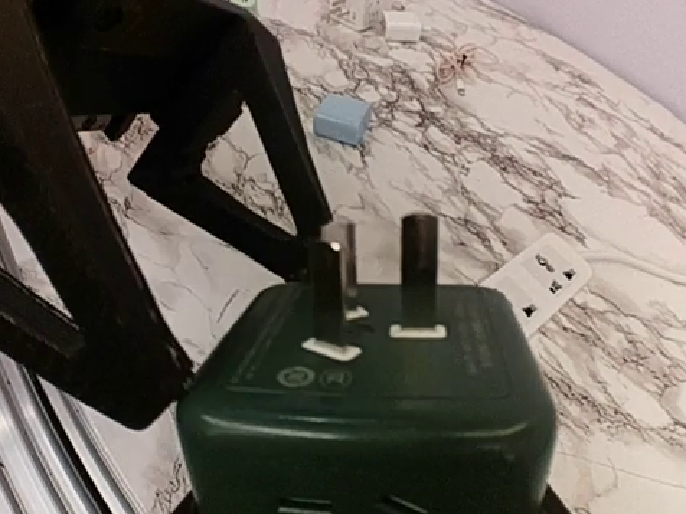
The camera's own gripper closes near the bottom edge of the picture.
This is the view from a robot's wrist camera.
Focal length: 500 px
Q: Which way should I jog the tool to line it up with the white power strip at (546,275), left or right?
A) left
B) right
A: B
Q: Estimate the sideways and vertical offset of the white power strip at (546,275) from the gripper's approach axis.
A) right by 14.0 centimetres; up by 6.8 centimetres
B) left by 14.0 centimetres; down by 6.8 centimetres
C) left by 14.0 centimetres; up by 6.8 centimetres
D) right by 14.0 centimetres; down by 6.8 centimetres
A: D
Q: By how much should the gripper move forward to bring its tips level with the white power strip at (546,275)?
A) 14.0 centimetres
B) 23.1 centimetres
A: B
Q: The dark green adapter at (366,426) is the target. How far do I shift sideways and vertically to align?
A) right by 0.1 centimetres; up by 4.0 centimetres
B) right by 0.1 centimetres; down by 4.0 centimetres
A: A
